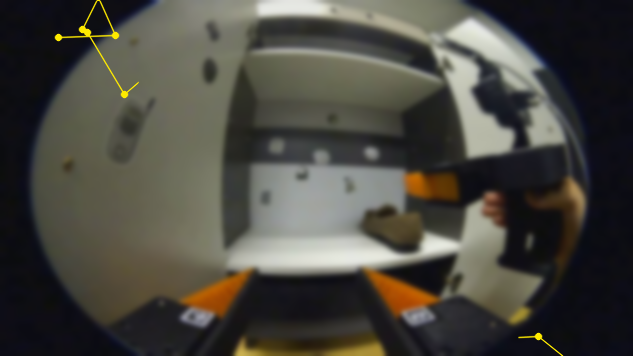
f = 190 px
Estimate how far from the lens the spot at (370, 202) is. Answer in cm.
Approx. 55.6 centimetres
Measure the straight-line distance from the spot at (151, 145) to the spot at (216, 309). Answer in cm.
Approx. 13.3 centimetres
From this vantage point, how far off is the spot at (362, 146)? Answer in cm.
Approx. 55.0 centimetres
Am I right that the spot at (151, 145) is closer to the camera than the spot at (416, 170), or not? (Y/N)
Y
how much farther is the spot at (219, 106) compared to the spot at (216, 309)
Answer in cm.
Approx. 14.5 centimetres
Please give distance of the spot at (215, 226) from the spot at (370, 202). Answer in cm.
Approx. 45.3 centimetres
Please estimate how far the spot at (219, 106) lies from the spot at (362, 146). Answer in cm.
Approx. 42.9 centimetres
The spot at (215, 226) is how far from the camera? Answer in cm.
Approx. 21.6 centimetres
